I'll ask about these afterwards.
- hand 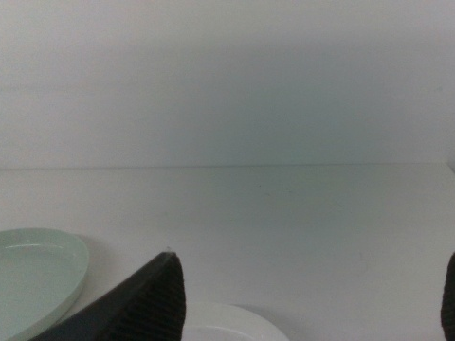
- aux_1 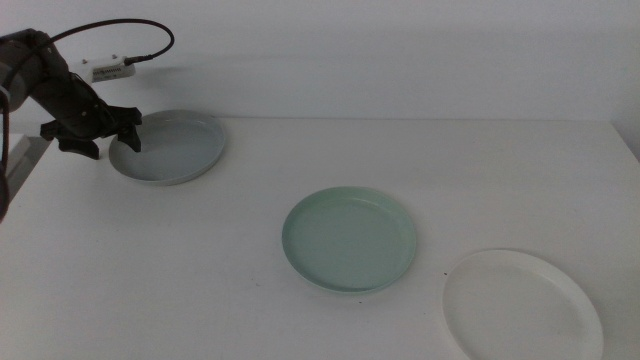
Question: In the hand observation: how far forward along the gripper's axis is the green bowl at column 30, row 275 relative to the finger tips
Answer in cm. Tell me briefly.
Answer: Roughly 25.8 centimeters.

